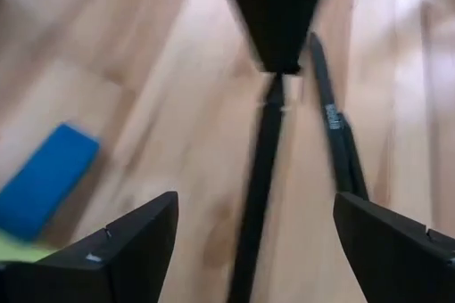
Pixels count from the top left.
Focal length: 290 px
The real-world width of the small blue block is close to 0.8 in.
Measured end to end, the small blue block is approximately 1.9 in.
Looking through the camera, the small blue block is about 4.6 in away.
